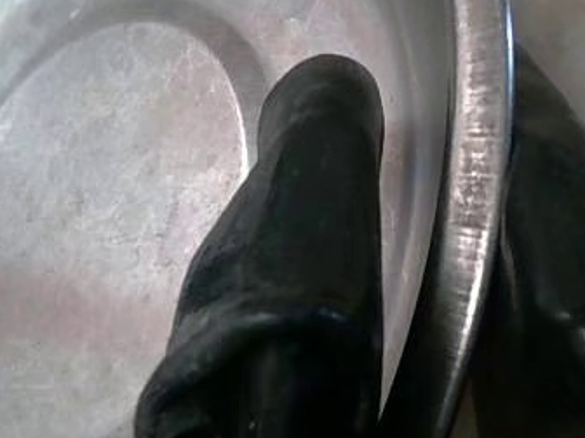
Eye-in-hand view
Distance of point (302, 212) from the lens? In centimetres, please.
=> 6.2 cm.
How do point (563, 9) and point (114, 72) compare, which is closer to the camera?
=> Point (563, 9).
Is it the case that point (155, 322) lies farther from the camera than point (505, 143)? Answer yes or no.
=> Yes.
